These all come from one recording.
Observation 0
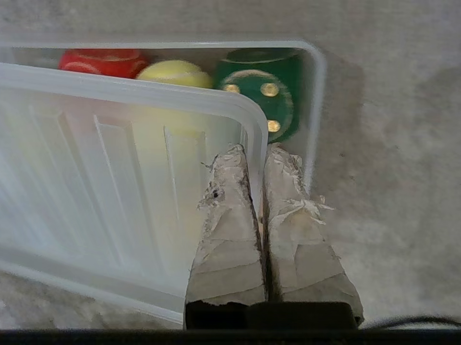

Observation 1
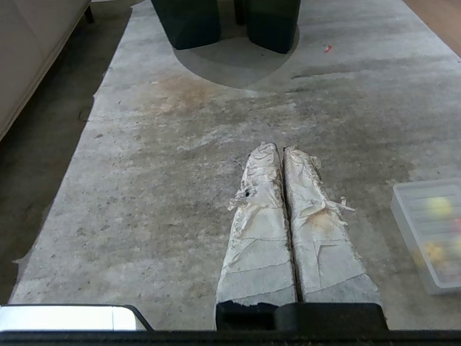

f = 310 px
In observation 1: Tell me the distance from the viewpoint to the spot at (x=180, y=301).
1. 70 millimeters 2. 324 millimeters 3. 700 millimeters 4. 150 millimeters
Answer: 3
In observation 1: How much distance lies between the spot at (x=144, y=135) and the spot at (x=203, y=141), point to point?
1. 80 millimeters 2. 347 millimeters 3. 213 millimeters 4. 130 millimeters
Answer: 3
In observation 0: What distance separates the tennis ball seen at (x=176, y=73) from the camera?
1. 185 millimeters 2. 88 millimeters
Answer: 1
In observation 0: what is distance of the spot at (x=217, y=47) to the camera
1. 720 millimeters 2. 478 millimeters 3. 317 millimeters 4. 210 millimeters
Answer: 4
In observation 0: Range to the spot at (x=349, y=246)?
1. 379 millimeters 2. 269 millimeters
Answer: 2
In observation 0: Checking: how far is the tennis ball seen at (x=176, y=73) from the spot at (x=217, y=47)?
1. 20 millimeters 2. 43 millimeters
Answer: 2
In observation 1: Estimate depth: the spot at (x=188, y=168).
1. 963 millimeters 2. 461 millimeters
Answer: 1
